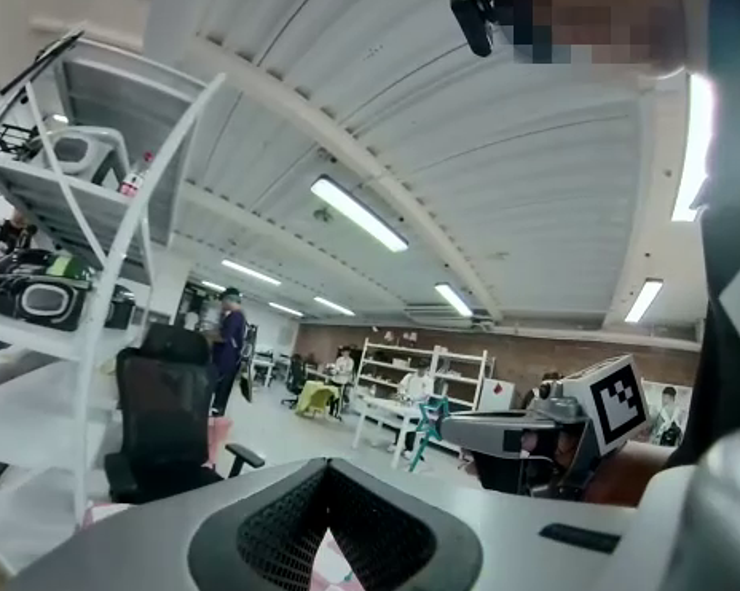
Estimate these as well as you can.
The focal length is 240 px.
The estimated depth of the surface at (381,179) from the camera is 2.06 meters.
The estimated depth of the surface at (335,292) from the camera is 4.88 meters.
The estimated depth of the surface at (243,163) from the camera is 2.18 meters.
